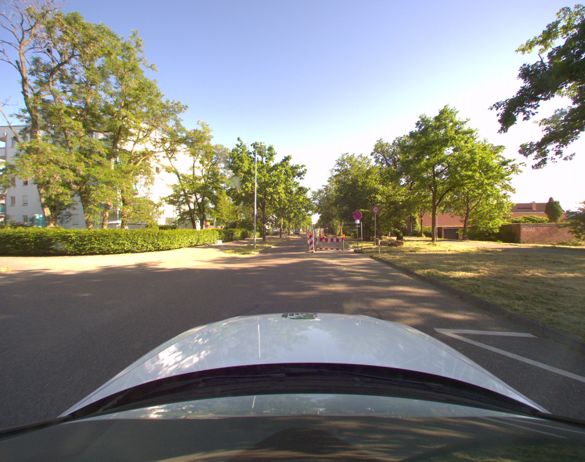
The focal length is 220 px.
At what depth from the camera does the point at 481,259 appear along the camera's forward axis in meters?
9.30

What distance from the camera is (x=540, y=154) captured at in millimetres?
8505

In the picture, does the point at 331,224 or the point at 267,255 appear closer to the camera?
the point at 267,255

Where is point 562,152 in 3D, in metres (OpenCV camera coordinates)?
(10.06, -2.90, 8.28)

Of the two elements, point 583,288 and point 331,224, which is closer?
point 583,288

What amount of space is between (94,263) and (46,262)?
2545 mm

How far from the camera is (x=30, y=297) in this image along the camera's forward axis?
210 inches

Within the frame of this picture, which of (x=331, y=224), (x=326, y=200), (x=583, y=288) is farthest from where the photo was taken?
(x=331, y=224)

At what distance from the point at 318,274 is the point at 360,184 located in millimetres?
19077

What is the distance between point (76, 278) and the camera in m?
7.74

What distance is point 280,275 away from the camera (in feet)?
24.4

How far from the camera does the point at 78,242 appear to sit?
1290cm

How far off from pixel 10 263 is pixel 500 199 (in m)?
37.9

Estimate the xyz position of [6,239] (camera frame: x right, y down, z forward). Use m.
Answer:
(-17.60, 0.62, 13.30)

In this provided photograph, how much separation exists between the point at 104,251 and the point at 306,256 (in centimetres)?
1242

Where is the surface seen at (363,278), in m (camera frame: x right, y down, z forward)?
(2.12, 1.52, 6.90)

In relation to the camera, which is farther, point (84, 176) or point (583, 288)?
point (84, 176)

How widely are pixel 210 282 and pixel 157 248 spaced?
11107 millimetres

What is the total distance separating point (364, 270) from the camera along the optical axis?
827cm

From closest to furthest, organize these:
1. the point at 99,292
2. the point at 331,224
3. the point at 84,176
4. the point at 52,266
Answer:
the point at 99,292 < the point at 52,266 < the point at 84,176 < the point at 331,224

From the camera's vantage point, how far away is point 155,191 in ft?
114

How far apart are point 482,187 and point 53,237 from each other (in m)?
29.6

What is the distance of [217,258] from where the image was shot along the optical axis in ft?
42.6
